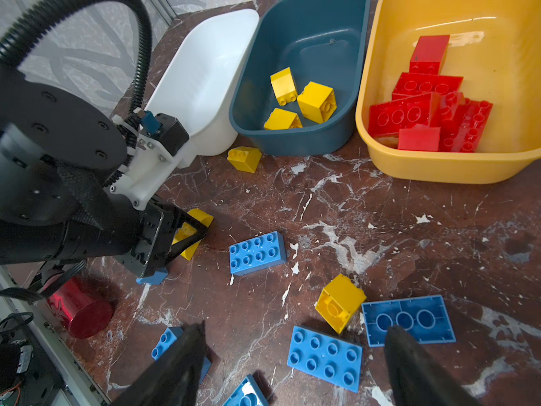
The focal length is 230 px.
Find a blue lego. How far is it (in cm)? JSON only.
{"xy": [324, 357], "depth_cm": 20.2}
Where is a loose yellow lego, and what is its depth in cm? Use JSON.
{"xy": [340, 302], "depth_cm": 20.5}
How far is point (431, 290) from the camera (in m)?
0.209
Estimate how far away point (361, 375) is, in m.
0.204
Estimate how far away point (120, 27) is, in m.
0.606
